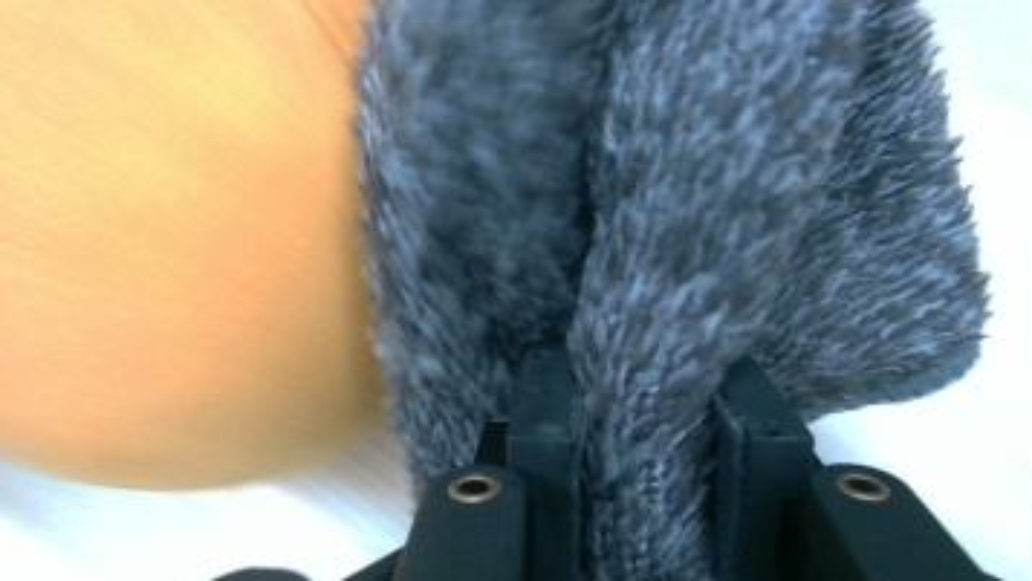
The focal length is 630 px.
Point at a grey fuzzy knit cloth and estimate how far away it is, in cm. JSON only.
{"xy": [666, 192], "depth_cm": 7.9}
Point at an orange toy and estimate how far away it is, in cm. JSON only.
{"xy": [172, 368], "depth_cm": 11.5}
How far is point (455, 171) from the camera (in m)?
0.084
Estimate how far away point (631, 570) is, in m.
0.080
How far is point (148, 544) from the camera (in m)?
0.157
